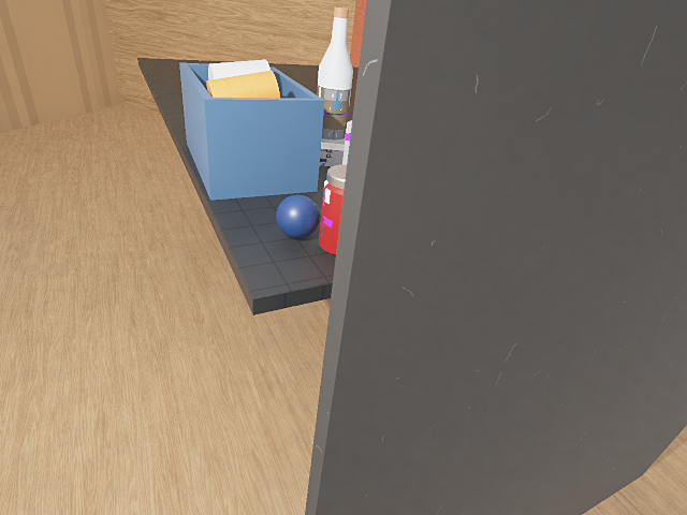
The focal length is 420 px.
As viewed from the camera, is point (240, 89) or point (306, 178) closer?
point (240, 89)

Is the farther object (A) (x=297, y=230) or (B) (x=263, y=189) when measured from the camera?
(B) (x=263, y=189)

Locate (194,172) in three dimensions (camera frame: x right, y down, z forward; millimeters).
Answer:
(-293, -168, 827)

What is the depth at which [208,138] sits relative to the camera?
676 millimetres

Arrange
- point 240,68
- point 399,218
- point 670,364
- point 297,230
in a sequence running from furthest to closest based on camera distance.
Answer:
point 240,68 > point 670,364 > point 297,230 > point 399,218

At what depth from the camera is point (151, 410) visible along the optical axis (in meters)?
1.215

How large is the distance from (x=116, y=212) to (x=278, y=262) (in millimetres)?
1884

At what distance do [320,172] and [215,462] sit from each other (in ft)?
2.644

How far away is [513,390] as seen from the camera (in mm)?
442

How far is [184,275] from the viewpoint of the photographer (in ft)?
5.789

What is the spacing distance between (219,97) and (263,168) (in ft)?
0.442

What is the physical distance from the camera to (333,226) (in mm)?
597

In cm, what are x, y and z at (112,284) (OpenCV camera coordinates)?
(-91.5, 10.8, 166.1)

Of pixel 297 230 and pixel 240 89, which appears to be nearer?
pixel 297 230

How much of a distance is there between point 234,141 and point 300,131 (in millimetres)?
115

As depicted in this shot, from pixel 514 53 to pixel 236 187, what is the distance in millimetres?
597

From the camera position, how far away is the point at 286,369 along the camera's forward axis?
139.7cm

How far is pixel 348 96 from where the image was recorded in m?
0.935

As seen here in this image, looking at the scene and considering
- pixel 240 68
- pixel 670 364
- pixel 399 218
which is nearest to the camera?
pixel 399 218

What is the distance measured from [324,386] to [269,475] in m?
0.931

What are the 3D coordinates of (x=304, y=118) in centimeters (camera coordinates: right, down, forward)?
(-6.8, -24.0, 72.5)

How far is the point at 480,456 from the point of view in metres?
0.506

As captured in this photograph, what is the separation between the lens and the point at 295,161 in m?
0.762
